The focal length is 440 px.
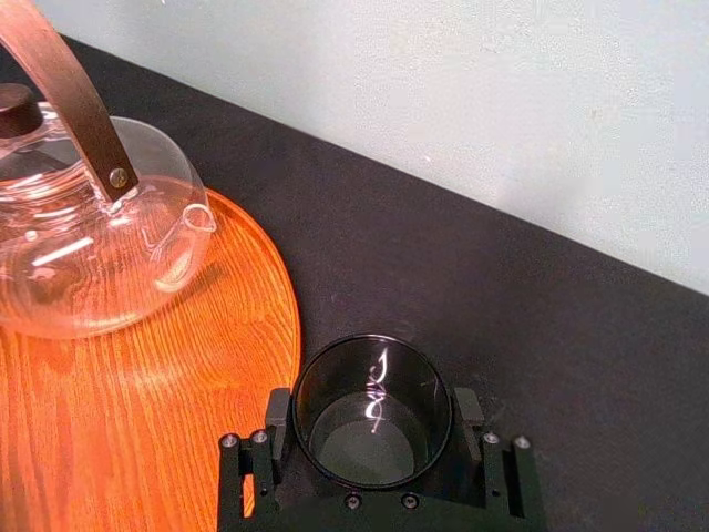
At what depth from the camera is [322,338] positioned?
0.855ft

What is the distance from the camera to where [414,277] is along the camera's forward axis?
28.9 centimetres

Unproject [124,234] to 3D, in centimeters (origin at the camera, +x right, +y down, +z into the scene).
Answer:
(-11.9, -2.0, 22.2)

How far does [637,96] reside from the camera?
0.767 ft

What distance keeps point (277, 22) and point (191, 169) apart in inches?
6.35

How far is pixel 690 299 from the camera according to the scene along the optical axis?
0.898 ft

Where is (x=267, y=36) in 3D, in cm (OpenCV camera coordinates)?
(-7.5, -19.7, 36.1)

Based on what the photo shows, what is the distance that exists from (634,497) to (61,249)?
0.299m

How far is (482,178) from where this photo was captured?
32.9cm

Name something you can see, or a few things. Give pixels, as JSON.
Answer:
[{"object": "glass", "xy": [370, 412]}]

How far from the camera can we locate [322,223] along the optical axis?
1.064 feet

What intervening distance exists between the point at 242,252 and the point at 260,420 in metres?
0.122

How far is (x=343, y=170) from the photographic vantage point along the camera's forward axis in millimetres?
365

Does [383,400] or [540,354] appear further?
[540,354]

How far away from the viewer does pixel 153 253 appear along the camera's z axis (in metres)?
0.230

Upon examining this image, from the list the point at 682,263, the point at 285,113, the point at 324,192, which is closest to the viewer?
the point at 682,263

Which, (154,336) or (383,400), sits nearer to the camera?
(383,400)

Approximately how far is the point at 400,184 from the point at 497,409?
192mm
